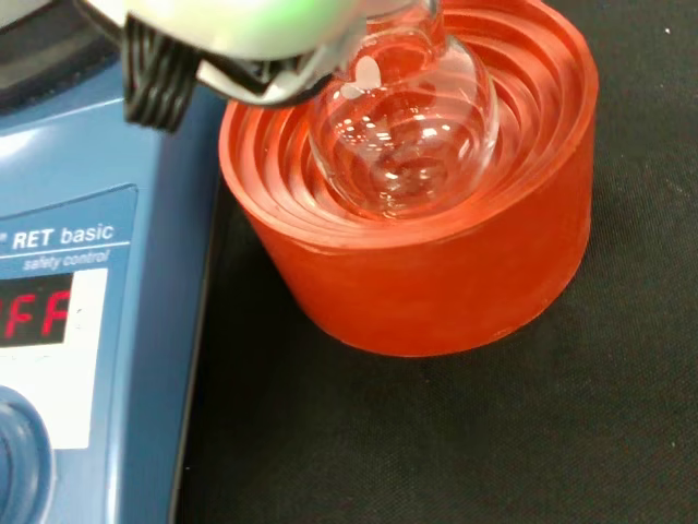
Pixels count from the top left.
Q1. Which is farther out, the spot at pixel <202, 503> or the spot at pixel <69, 436>? Answer in a sentence.
A1. I'd go with the spot at pixel <202, 503>.

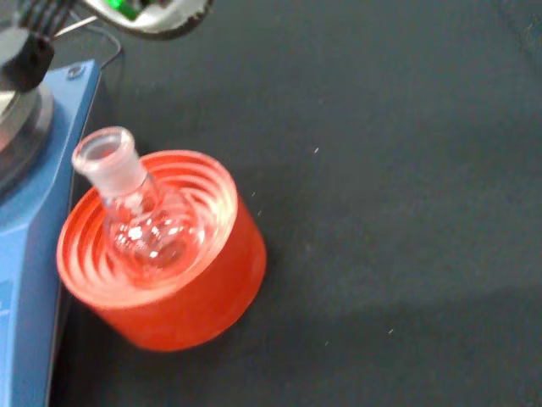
Q2. Which is farther out, the spot at pixel <21, 231> or the spot at pixel <200, 64>? Answer in a sentence.
A2. I'd go with the spot at pixel <200, 64>.

